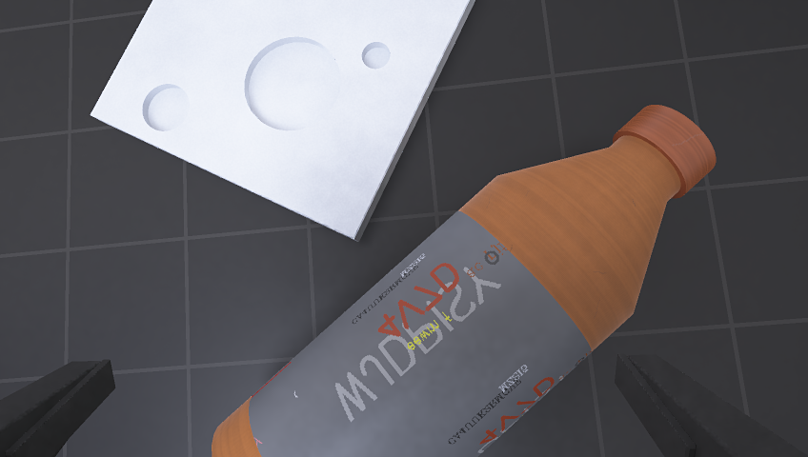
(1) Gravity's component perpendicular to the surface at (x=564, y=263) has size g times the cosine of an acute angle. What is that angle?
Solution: 8°
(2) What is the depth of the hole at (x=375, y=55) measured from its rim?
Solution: 0.5 centimetres
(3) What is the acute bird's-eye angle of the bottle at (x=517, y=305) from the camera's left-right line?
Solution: 42°
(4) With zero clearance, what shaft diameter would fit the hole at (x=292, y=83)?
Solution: 4.1 centimetres
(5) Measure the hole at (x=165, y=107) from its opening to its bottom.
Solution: 0.4 centimetres
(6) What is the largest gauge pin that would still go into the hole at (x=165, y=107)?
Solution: 2.1 centimetres
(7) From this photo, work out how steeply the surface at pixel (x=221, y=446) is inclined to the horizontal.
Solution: 50°
